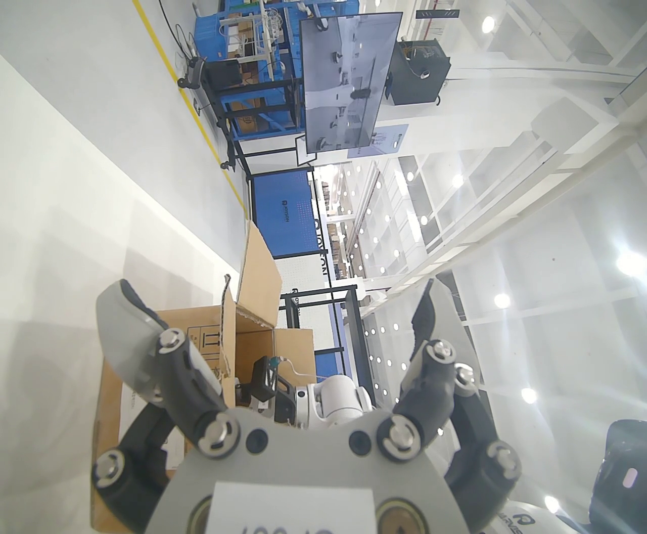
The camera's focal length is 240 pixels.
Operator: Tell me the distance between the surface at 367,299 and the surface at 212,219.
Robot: 16.2 ft
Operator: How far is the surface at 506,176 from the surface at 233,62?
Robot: 14.6 ft
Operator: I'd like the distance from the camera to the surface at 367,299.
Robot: 21.1 ft
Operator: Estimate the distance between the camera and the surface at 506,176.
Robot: 12.9 ft
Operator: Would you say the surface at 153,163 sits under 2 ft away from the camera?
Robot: No
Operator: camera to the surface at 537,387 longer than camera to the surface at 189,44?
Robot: Yes
